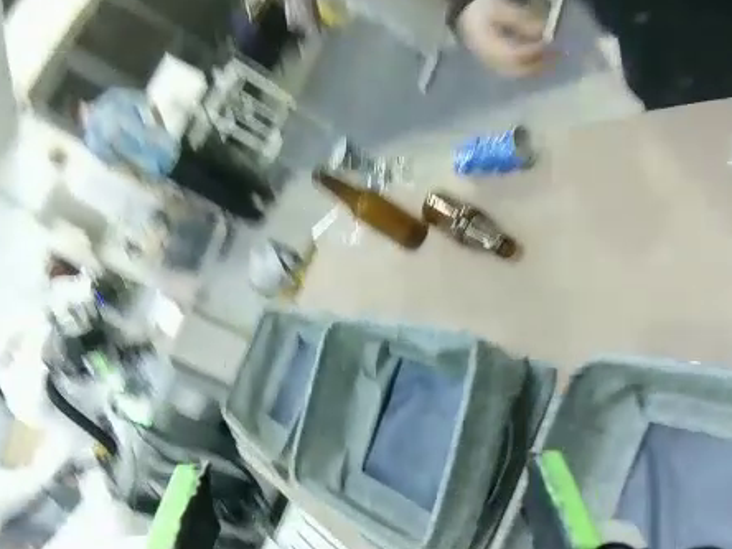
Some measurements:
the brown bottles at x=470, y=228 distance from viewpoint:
0.75 m
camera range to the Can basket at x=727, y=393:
0.37 m
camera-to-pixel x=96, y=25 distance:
5.49 m
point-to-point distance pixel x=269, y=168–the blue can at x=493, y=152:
4.67 m
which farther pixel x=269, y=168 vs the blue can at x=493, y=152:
Pixel x=269, y=168
